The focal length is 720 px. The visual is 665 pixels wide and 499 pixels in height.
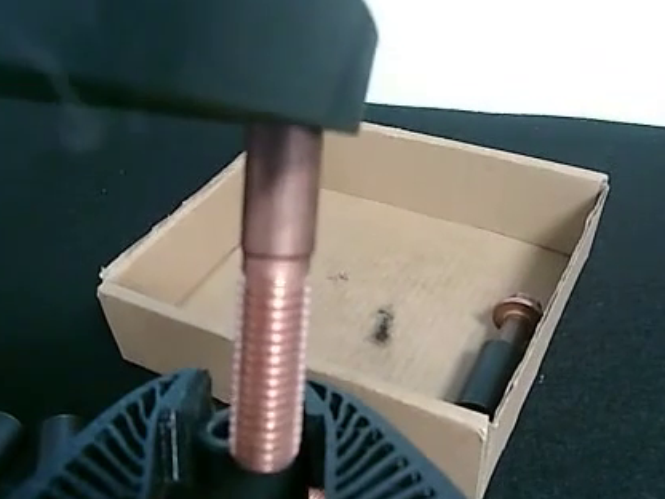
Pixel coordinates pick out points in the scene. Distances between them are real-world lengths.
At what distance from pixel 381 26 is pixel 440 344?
224mm

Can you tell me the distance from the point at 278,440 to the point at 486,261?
9.38 inches

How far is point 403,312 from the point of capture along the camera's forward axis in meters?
0.308

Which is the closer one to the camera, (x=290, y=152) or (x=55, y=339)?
(x=290, y=152)

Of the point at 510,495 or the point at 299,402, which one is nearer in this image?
the point at 299,402

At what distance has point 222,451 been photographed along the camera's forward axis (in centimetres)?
11.1

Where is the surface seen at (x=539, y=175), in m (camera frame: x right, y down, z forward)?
(0.088, -0.032, 0.321)

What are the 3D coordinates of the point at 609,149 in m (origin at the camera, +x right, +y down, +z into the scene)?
(0.150, -0.054, 0.415)

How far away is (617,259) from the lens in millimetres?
340

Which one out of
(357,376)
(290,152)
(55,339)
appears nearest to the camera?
(290,152)

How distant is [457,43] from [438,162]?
12.2 centimetres

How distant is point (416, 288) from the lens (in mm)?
320

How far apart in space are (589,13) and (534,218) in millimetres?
140

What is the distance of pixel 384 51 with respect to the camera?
44.6 centimetres

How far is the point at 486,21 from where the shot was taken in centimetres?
42.0

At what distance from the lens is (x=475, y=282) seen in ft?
1.055

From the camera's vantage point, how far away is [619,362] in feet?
0.956

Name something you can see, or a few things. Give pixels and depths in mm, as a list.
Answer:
- box (402,279): 326 mm
